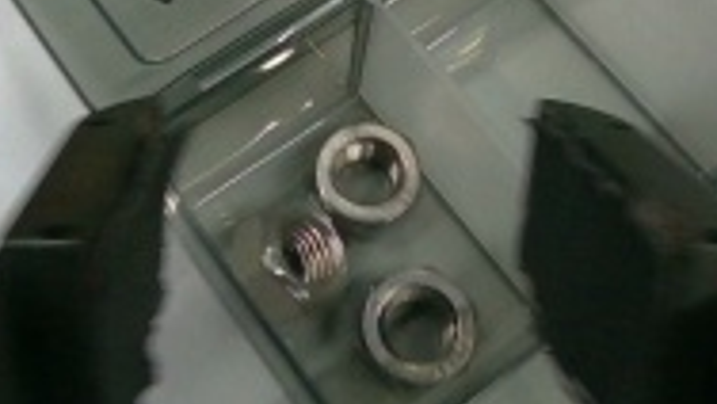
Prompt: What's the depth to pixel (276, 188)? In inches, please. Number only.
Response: 6.9

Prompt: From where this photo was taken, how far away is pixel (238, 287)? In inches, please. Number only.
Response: 6.7

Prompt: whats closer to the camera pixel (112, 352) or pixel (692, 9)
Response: pixel (112, 352)

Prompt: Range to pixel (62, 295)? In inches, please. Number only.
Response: 2.9

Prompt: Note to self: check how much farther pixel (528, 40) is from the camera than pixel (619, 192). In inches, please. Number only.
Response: 4.0

